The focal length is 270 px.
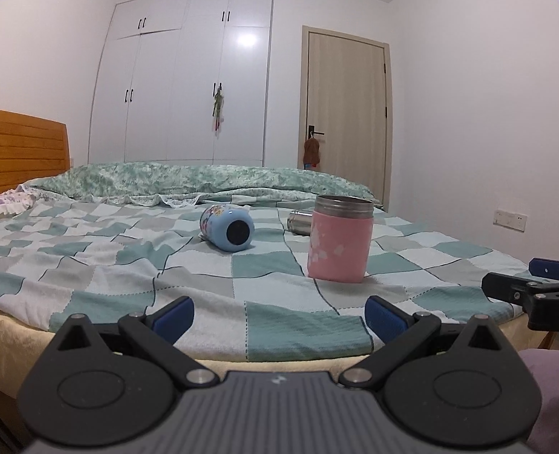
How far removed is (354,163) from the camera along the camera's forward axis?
2.300 m

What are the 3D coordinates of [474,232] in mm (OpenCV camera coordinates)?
(1230, 27, 1377)

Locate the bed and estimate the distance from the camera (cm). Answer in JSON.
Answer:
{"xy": [101, 251], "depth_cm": 37.9}

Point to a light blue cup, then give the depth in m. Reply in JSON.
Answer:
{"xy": [227, 227], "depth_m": 0.455}

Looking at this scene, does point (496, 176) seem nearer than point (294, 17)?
Yes

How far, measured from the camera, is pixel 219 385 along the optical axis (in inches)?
2.17

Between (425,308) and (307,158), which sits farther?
(307,158)

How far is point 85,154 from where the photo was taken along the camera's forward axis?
1.947 meters

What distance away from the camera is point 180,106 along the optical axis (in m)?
2.038

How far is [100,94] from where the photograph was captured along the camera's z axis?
1909 mm

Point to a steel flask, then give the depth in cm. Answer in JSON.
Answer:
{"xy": [299, 222], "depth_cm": 62.4}

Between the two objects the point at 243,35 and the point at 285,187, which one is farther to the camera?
the point at 243,35

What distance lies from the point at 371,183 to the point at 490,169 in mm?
1210

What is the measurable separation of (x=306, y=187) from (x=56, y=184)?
3.991 feet

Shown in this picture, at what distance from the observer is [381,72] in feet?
7.101

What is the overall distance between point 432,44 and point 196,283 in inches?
93.72

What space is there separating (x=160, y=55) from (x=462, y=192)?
2698 millimetres

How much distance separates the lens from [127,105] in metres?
1.971

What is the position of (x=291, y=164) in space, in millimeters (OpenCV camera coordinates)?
(98, -524, 2237)

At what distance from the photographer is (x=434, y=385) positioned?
0.159 feet
